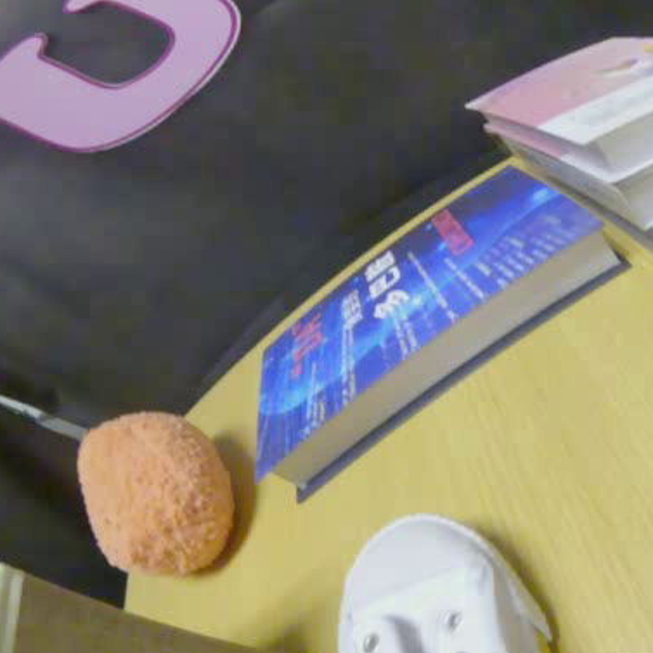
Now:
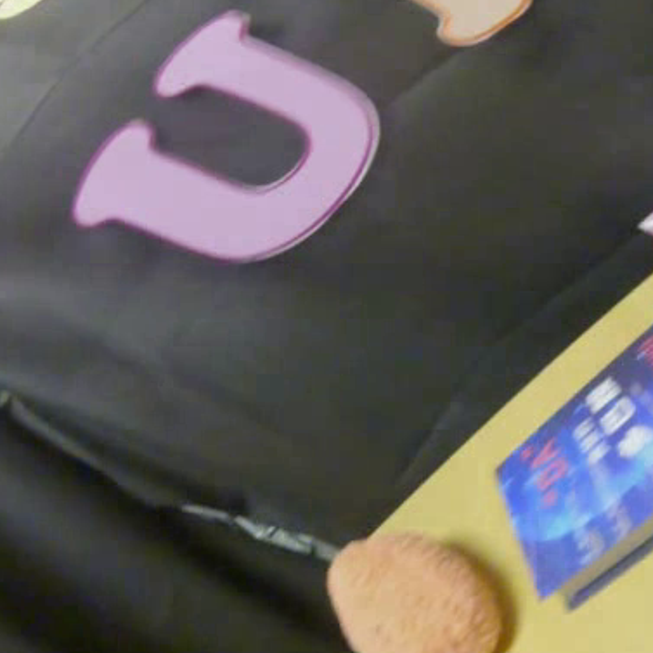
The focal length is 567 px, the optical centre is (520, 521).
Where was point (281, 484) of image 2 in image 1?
[85, 376]
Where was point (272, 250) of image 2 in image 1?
[114, 141]
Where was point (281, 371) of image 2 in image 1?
[98, 259]
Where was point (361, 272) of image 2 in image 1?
[190, 159]
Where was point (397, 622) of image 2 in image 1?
[117, 502]
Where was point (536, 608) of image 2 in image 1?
[270, 501]
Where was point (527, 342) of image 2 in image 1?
[348, 238]
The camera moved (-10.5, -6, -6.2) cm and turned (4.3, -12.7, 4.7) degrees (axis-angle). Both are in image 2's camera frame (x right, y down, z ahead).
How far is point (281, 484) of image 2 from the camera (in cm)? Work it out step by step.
Match in image 1: (85, 376)
Lens distortion: too large to triangulate
Estimated depth ≈ 73.9 cm
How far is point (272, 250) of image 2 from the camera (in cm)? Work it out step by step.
Match in image 1: (114, 141)
Lens distortion: too large to triangulate
Estimated depth ≈ 51.8 cm
